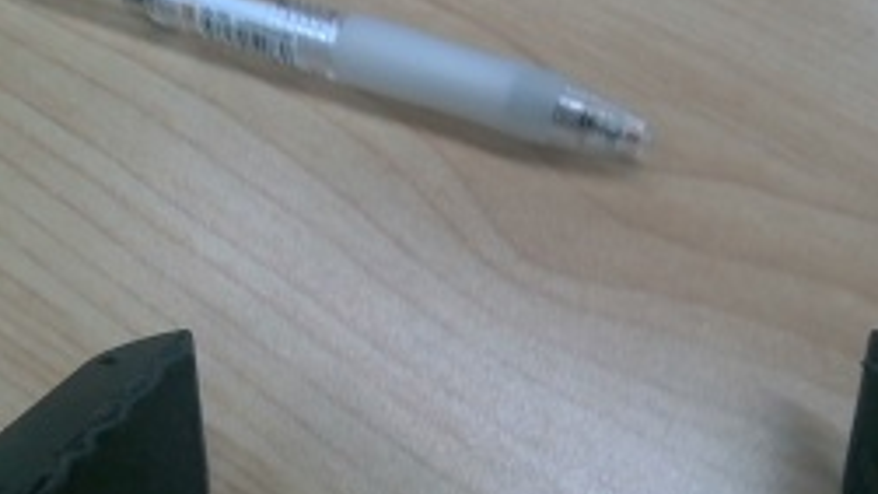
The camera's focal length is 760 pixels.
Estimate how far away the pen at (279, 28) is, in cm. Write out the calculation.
Physical size ≈ 1.1 cm
Edges: (269, 62), (288, 2)
Apparent size = √((288 - 269)² + (62 - 2)²) = 63 px
Distance = focal length · physical size / apparent size = 760 · 1.1 / 63 = 13.3 cm
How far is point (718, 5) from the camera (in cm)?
14.1
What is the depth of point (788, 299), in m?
0.115
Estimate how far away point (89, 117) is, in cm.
13.4
